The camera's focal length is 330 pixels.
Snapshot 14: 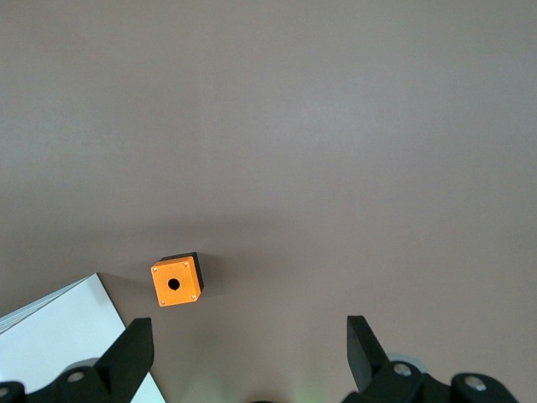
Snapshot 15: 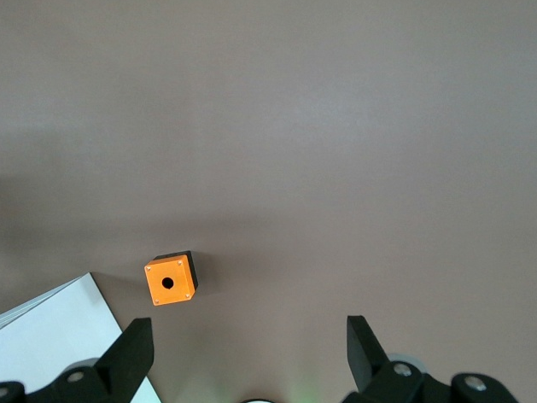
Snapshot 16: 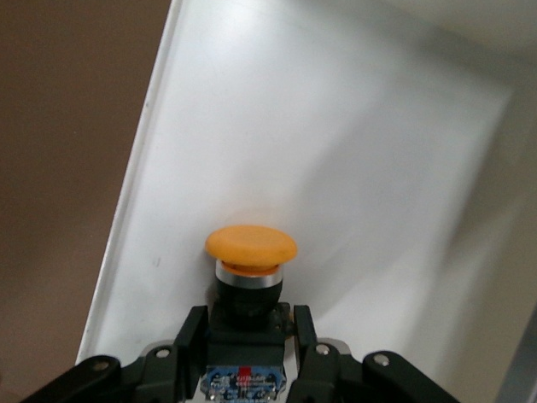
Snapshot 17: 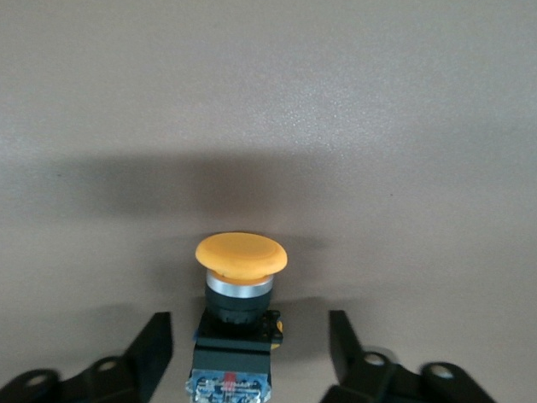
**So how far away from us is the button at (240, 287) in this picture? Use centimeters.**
approx. 13.8 cm

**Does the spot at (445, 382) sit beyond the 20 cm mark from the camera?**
nope

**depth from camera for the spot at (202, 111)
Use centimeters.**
approx. 14.6 cm

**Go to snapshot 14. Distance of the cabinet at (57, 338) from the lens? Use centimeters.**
approx. 50.0 cm

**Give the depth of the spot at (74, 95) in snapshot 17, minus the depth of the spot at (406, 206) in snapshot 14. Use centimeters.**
-48.8 cm

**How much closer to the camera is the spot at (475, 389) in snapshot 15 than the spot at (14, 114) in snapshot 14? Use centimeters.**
54.1 cm

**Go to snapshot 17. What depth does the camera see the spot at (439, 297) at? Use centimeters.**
approx. 16.5 cm

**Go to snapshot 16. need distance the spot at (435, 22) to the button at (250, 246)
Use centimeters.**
approx. 13.2 cm

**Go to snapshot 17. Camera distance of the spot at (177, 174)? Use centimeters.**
approx. 15.0 cm

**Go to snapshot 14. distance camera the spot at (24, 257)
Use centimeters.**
approx. 67.1 cm

